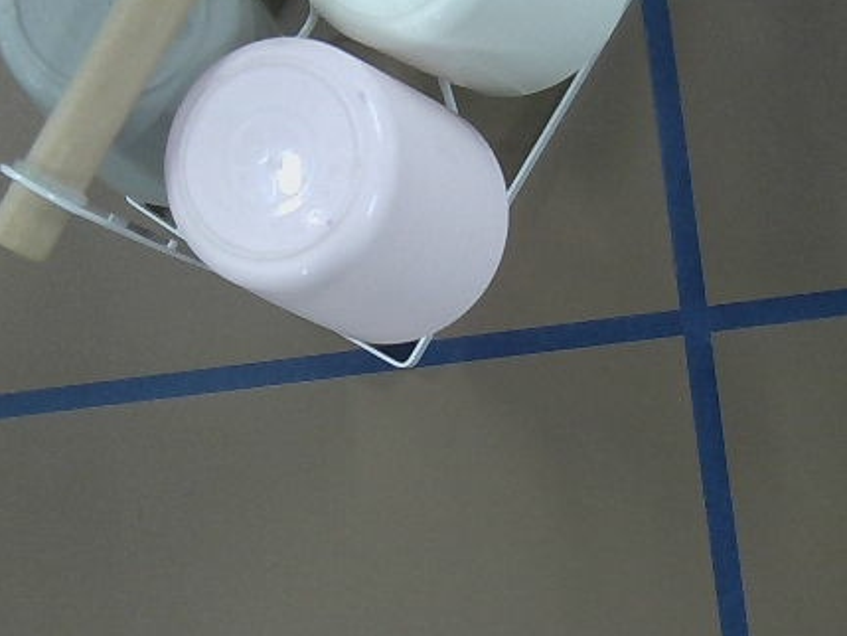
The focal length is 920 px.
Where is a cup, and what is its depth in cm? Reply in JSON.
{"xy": [328, 186], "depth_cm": 20.4}
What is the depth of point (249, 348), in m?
0.373
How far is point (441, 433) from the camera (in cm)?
36.3
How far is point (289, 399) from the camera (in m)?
0.371
